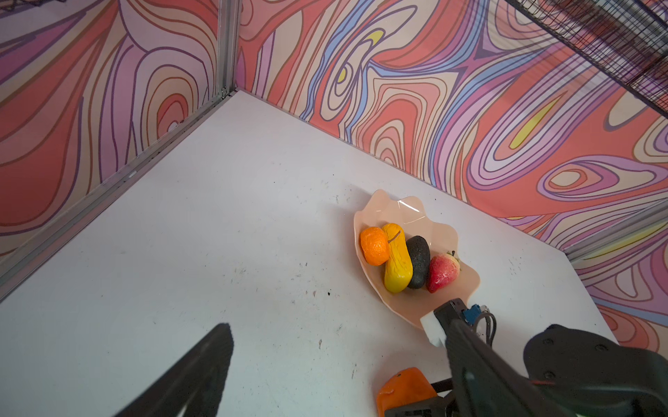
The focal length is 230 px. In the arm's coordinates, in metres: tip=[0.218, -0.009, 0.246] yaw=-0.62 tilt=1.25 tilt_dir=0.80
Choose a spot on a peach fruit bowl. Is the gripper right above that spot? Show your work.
Peach fruit bowl: at (411, 303)
Where the gripper would land: (243, 403)
Gap right in the image: about 0.237 m
Gap up in the image: about 0.127 m
Image right, in the arm's axes = (cos(yaw), sin(yaw)) = (cos(-0.62), sin(-0.62)) = (0.814, -0.581)
Image up, in the arm's axes = (-sin(yaw), cos(yaw)) = (0.581, 0.814)
Move = gap right * image right + gap up * image up = 0.237 * (0.814, -0.581) + 0.127 * (0.581, 0.814) = (0.267, -0.034) m
New position = tip + move = (0.218, -0.009) + (0.267, -0.034) = (0.485, -0.043) m
Distance to move = sqrt(0.267^2 + (-0.034)^2) = 0.269 m
Lined up (within 0.02 m)? 0.269 >= 0.02, so no
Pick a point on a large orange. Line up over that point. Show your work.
Large orange: at (374, 244)
Where the gripper would land: (243, 403)
Gap right in the image: about 0.144 m
Gap up in the image: about 0.185 m
Image right, in the arm's axes = (cos(yaw), sin(yaw)) = (cos(-0.62), sin(-0.62)) = (0.814, -0.581)
Image up, in the arm's axes = (-sin(yaw), cos(yaw)) = (0.581, 0.814)
Move = gap right * image right + gap up * image up = 0.144 * (0.814, -0.581) + 0.185 * (0.581, 0.814) = (0.225, 0.067) m
New position = tip + move = (0.218, -0.009) + (0.225, 0.067) = (0.443, 0.058) m
Distance to move = sqrt(0.225^2 + 0.067^2) = 0.235 m
Lined up to begin with (within 0.02 m)? 0.235 >= 0.02, so no
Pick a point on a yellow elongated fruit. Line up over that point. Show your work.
Yellow elongated fruit: at (397, 265)
Where the gripper would land: (243, 403)
Gap right in the image: about 0.192 m
Gap up in the image: about 0.165 m
Image right, in the arm's axes = (cos(yaw), sin(yaw)) = (cos(-0.62), sin(-0.62)) = (0.814, -0.581)
Image up, in the arm's axes = (-sin(yaw), cos(yaw)) = (0.581, 0.814)
Move = gap right * image right + gap up * image up = 0.192 * (0.814, -0.581) + 0.165 * (0.581, 0.814) = (0.252, 0.023) m
New position = tip + move = (0.218, -0.009) + (0.252, 0.023) = (0.470, 0.014) m
Distance to move = sqrt(0.252^2 + 0.023^2) = 0.253 m
Lined up to begin with (within 0.02 m)? 0.253 >= 0.02, so no
